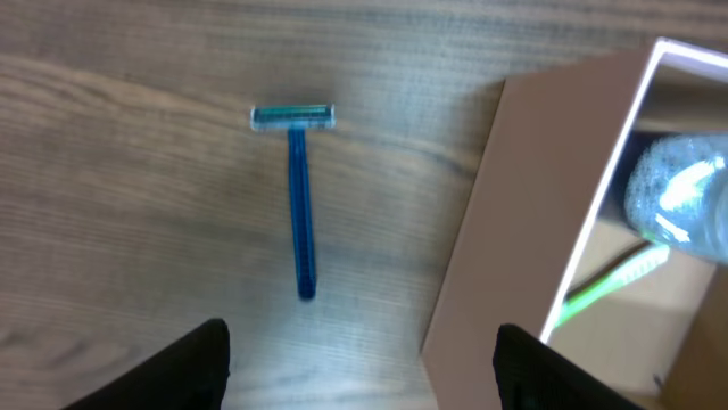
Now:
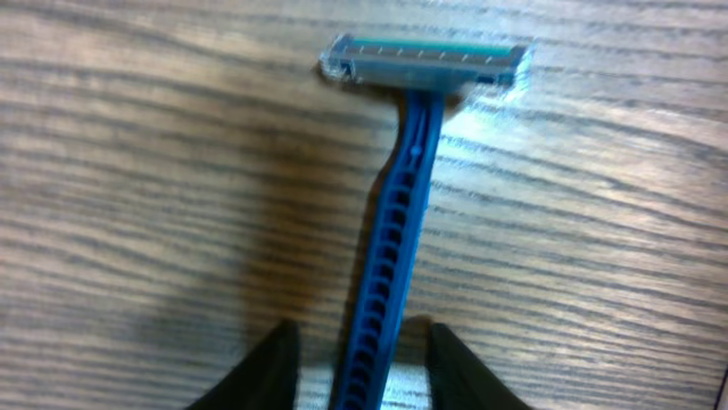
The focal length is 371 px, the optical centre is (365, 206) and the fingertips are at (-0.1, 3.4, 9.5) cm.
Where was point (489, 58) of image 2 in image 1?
[319, 114]
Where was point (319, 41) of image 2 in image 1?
[244, 107]
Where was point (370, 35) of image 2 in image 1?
[267, 105]
